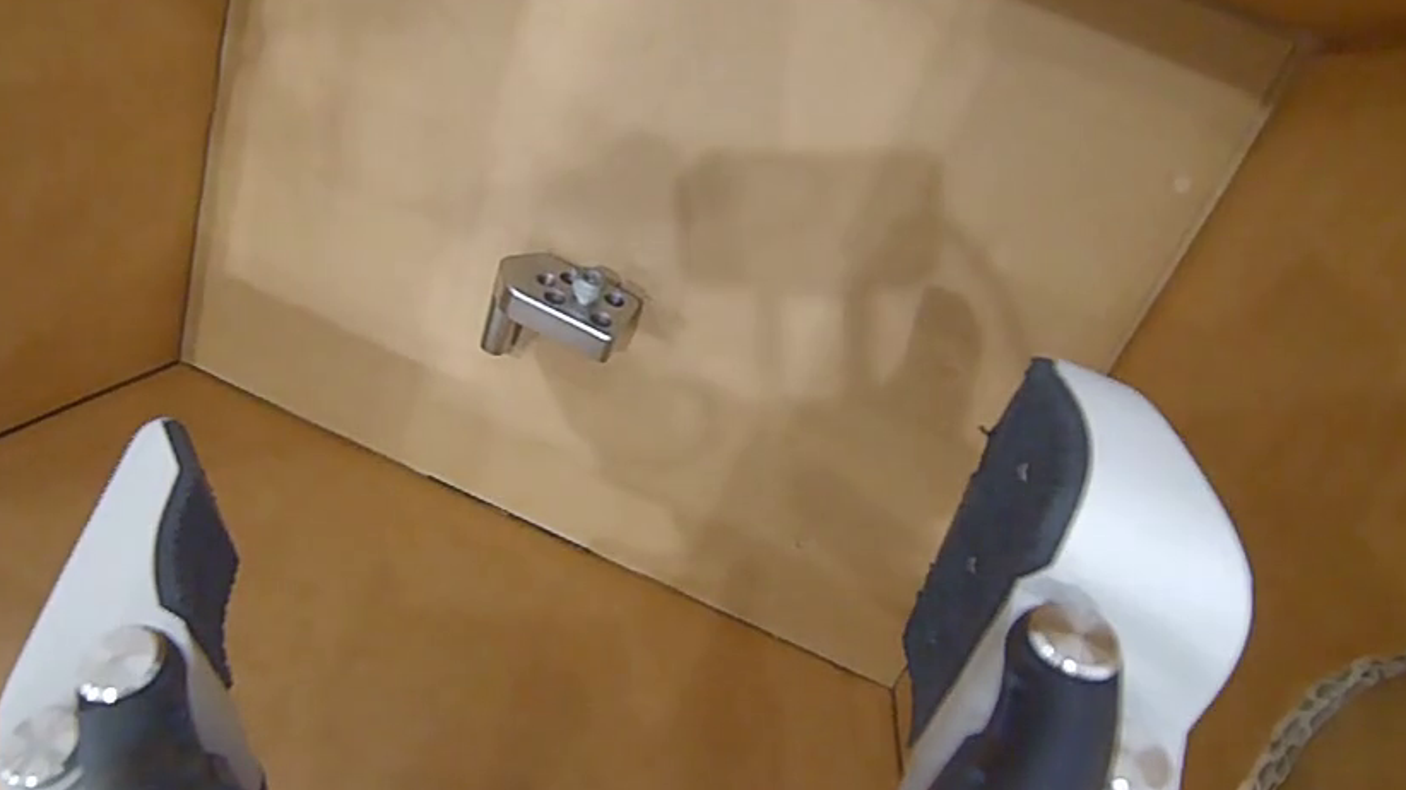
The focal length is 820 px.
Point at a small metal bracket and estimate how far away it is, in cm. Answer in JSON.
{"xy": [577, 303], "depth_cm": 24.8}
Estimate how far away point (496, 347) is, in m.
0.265
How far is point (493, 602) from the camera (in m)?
0.257
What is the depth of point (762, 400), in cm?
25.8
